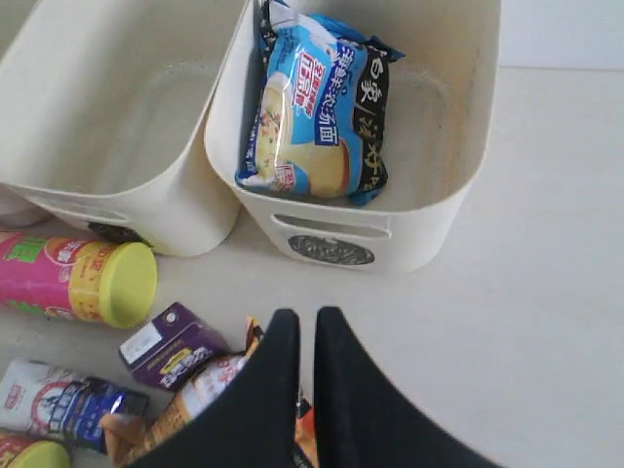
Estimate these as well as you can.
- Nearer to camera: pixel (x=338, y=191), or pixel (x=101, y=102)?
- pixel (x=338, y=191)
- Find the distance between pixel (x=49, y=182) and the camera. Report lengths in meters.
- 0.415 metres
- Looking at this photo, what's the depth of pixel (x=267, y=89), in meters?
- 0.352 metres
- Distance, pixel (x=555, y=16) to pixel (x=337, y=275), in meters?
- 0.285 metres
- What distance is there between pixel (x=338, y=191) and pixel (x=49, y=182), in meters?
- 0.248 metres
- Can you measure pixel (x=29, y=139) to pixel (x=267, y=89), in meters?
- 0.201 metres
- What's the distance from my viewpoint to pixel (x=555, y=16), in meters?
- 0.408 metres
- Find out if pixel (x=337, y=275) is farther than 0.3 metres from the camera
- yes
